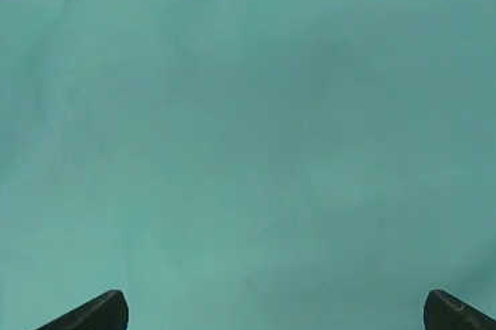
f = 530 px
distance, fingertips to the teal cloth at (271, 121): 13.0 centimetres
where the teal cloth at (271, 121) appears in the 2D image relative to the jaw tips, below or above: above
